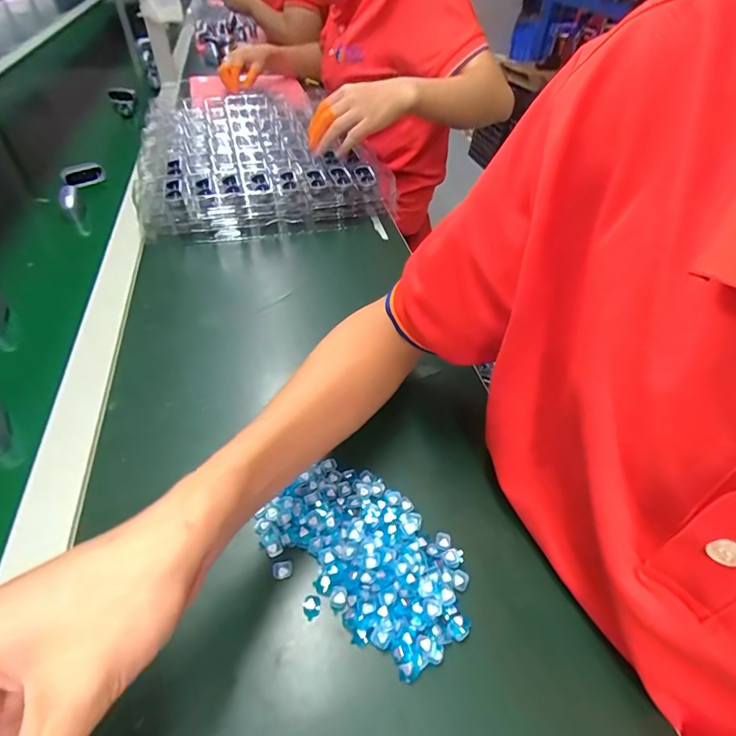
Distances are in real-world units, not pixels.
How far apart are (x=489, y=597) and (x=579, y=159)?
316 mm

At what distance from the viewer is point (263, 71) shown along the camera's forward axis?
101.7 cm

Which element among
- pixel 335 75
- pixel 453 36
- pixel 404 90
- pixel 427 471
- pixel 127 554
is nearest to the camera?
pixel 127 554

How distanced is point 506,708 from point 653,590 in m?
0.160

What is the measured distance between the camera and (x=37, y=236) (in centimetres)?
63.0

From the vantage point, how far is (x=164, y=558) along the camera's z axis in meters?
0.177

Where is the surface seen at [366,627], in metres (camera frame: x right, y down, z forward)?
(-0.001, 0.161, 0.267)

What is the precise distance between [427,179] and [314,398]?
846mm

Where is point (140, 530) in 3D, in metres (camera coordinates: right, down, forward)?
(-0.096, 0.069, 0.183)

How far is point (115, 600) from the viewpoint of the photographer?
0.528 ft

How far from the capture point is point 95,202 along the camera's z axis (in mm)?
687

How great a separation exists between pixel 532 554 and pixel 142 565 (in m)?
0.300

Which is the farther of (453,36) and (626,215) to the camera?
(453,36)

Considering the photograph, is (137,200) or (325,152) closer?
(137,200)

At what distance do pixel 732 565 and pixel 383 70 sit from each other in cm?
90.0

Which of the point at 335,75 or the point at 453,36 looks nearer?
the point at 453,36

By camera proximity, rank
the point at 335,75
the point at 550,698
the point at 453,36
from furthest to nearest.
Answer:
the point at 335,75 → the point at 453,36 → the point at 550,698

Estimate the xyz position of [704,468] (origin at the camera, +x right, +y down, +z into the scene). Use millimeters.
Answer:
(128, 38, 164)

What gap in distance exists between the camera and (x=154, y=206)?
552 millimetres

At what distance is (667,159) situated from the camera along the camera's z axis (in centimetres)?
17.7

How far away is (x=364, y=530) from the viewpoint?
0.307 meters

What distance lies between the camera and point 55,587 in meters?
0.160

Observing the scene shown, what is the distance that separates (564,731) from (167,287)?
21.34 inches
